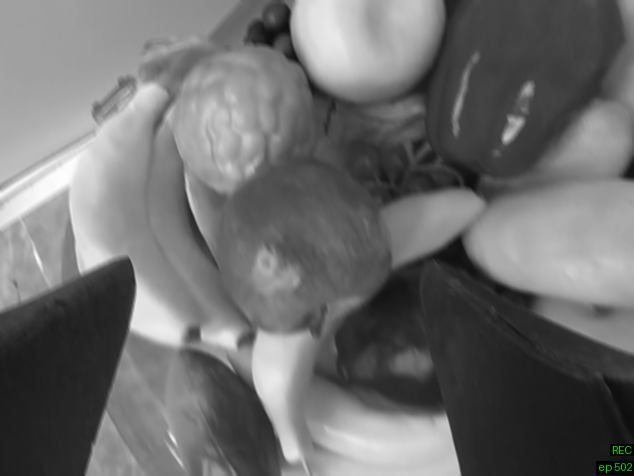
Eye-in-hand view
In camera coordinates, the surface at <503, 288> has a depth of 11 inches.
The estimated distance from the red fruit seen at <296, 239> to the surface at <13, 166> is 16 inches.
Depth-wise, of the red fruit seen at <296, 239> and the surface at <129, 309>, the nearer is the surface at <129, 309>.
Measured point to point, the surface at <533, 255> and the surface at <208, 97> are 6 inches apart.
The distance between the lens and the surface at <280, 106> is 9 inches.
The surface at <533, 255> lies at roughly 9 inches from the camera.
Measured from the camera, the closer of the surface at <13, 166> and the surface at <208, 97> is the surface at <208, 97>.
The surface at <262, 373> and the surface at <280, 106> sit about 5 inches from each other.
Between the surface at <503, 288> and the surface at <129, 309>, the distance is 8 inches.
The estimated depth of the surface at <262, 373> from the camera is 11 inches.
